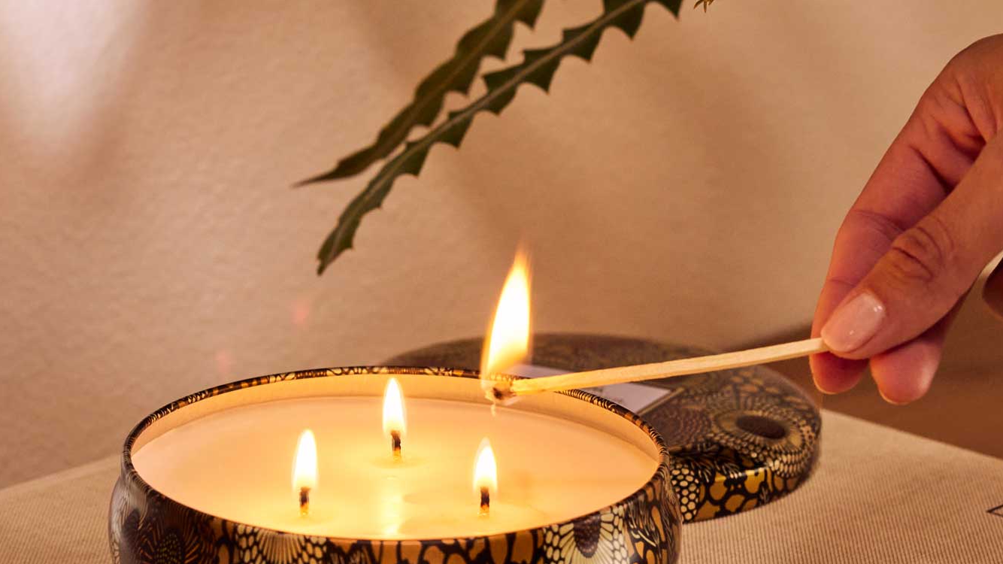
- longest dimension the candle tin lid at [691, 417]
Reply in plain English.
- 11.2 cm, roughly.
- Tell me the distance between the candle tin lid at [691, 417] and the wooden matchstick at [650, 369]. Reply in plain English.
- It's about 13.0 cm.
